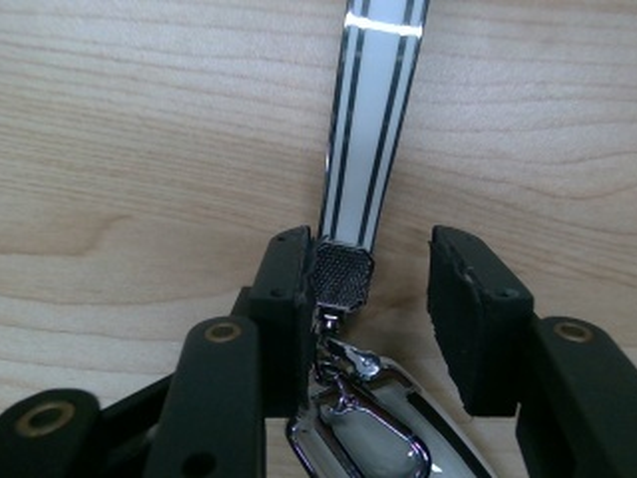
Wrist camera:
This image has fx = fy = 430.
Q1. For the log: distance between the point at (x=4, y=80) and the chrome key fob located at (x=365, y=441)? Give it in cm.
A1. 13.1

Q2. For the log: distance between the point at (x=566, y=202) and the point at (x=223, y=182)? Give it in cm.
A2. 9.0

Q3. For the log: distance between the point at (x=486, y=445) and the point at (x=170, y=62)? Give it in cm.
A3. 13.7

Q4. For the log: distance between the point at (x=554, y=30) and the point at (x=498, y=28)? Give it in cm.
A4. 1.4

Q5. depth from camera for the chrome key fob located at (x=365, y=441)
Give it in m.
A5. 0.109

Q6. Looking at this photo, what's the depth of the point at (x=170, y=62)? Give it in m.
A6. 0.112

